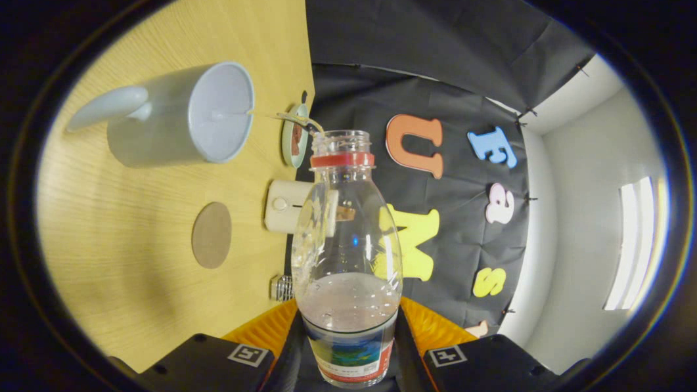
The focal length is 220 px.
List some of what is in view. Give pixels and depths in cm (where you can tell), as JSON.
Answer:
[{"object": "open white cup", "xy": [186, 115], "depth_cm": 8.2}, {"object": "clear plastic bottle", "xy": [347, 252]}, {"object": "wooden table", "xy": [121, 264]}, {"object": "round brown coaster", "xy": [212, 234], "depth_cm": 28.2}, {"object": "small green dish", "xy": [295, 135]}]

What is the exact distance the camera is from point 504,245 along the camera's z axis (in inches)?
39.00

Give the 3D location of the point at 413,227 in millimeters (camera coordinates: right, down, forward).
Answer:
(276, 150, 874)

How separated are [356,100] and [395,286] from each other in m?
0.987

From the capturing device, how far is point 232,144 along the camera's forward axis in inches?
5.29

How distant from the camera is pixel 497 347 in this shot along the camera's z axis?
0.051 metres

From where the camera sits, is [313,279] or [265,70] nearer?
[313,279]

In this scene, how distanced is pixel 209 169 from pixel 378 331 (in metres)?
0.311

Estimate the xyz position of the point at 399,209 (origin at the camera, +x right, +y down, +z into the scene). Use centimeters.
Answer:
(21.2, 6.3, 87.2)

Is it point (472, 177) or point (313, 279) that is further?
point (472, 177)

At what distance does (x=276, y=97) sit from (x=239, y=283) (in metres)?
0.507

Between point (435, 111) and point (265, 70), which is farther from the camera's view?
point (435, 111)

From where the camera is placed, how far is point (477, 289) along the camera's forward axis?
3.002ft

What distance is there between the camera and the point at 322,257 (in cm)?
9.3

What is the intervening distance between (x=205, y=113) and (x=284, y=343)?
0.483 ft

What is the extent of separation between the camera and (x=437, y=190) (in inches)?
36.53

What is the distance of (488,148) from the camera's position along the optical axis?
1.050m

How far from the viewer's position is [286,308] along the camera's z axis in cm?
11.3
